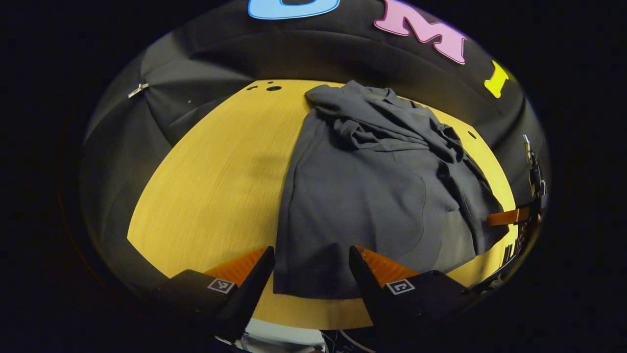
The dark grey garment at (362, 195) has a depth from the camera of 19.5 centimetres.
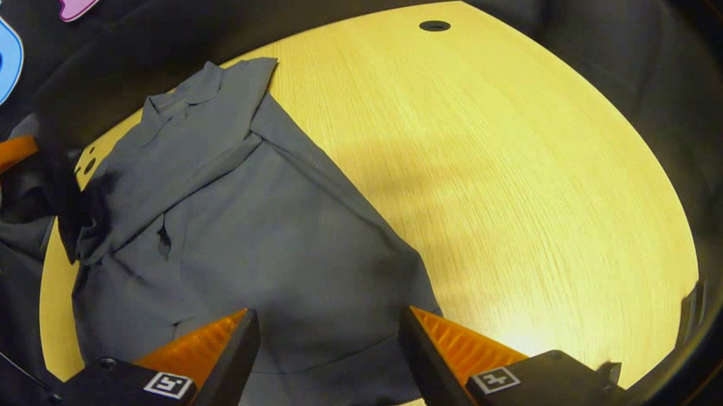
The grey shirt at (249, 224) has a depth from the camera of 25.4 centimetres.
